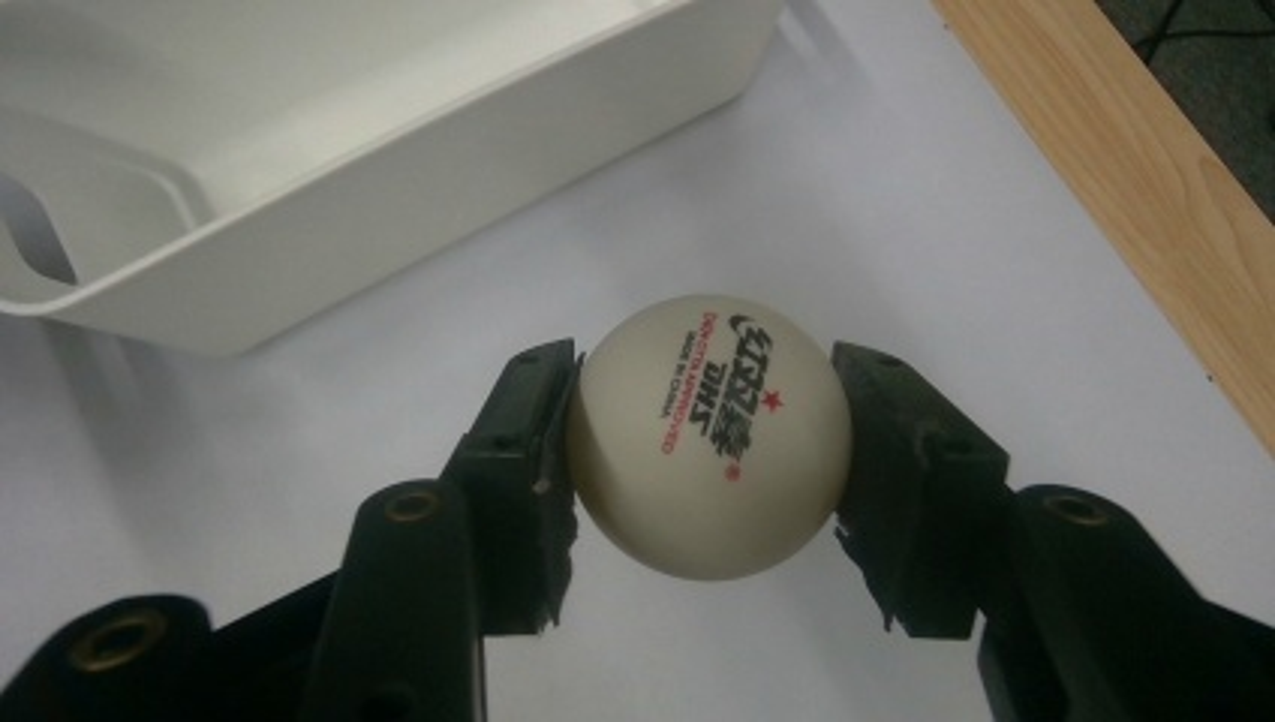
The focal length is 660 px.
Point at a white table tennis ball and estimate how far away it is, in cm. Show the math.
Position in the image: (711, 410)
Edge pixels: (709, 296), (709, 579)
Size in the image = 579 - 296 = 283 px
Physical size: about 3.9 cm
Distance from the camera = focal length * physical size / size in the image = 660 * 3.9 / 283 = 9.1 cm
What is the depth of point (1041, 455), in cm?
27.6
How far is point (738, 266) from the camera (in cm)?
28.7
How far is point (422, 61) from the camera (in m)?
0.292
